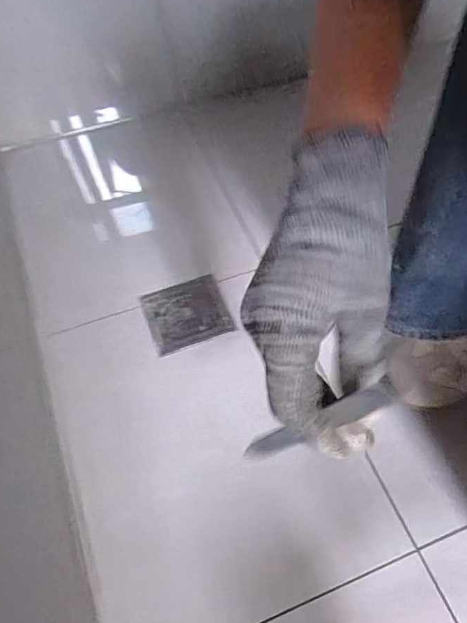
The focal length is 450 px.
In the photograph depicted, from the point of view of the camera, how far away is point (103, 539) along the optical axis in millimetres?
420

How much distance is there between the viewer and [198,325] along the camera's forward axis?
59.2cm

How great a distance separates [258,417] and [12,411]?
32.7 centimetres

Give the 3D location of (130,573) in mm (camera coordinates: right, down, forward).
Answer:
(-98, 249, 401)

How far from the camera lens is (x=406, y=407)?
467mm

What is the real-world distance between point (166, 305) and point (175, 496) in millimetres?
257

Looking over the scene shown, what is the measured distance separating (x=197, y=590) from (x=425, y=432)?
0.935ft

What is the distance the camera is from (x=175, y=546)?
418mm

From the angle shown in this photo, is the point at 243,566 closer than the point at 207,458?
Yes

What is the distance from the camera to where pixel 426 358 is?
0.458m

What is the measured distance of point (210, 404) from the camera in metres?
0.511

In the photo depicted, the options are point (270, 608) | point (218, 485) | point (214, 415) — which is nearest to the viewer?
point (270, 608)

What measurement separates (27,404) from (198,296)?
0.860ft

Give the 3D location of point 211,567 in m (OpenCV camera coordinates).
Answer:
(-0.023, 0.249, 0.403)

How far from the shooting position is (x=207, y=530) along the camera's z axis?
1.403 ft

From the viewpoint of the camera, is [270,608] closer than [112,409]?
Yes

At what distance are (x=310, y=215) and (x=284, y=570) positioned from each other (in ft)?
1.111

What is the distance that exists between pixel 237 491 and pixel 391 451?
171 mm

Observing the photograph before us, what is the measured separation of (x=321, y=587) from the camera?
14.87 inches

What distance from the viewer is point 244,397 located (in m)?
0.511

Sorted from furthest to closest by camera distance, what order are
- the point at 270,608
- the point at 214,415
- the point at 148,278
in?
the point at 148,278 → the point at 214,415 → the point at 270,608

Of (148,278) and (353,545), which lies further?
(148,278)

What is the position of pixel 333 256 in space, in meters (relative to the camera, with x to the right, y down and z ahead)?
(0.045, -0.022, 0.208)
